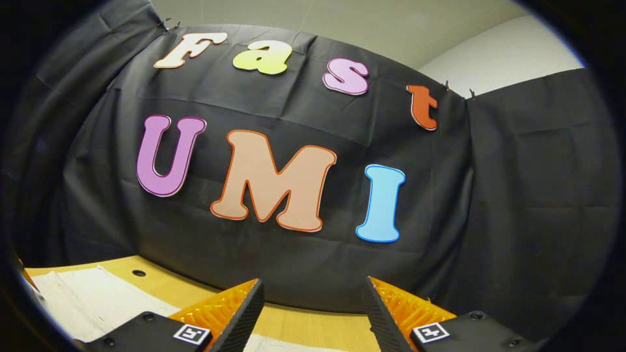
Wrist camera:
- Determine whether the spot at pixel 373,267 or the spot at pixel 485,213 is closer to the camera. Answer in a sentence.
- The nearer one is the spot at pixel 373,267.
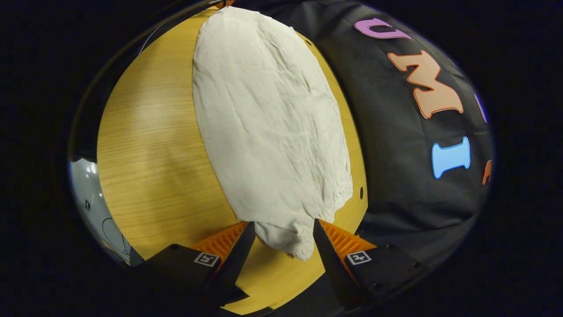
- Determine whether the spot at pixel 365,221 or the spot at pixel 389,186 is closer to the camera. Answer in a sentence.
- The nearer one is the spot at pixel 389,186.
